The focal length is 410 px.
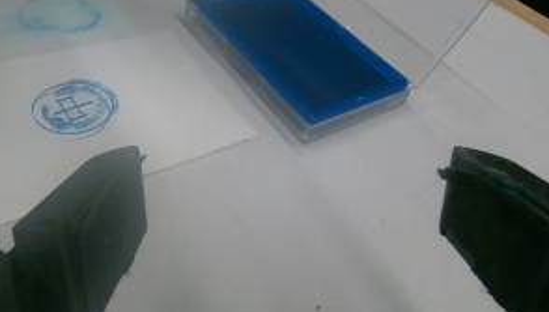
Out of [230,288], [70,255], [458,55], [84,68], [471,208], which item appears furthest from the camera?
[458,55]

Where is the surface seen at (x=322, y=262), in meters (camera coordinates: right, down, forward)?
(0.020, 0.046, 0.175)

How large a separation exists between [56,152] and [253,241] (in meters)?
0.10

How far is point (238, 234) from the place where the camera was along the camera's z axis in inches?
6.92

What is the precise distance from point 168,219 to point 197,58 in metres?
0.12

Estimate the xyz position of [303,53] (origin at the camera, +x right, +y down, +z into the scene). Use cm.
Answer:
(1.8, -6.5, 25.7)

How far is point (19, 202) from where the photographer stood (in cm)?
16.4

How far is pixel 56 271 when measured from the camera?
61 mm

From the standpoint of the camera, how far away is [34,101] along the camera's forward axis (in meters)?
0.20

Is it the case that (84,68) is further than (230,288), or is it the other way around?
(84,68)

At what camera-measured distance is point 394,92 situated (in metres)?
0.25

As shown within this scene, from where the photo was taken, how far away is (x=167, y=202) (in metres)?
0.18

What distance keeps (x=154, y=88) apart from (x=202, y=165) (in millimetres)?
61

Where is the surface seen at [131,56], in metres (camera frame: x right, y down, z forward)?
(-0.086, -0.059, 0.241)

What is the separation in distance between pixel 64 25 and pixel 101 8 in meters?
0.03

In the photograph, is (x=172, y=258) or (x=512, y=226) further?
(x=172, y=258)

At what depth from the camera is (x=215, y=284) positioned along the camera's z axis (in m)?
0.16

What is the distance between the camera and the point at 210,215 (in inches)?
7.05

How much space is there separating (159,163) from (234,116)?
52 millimetres

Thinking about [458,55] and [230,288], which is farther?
[458,55]

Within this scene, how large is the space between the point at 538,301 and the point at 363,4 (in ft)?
1.06

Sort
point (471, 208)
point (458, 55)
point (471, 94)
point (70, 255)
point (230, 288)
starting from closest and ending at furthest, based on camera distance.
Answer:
point (70, 255)
point (471, 208)
point (230, 288)
point (471, 94)
point (458, 55)

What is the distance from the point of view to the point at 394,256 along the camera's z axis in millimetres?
186
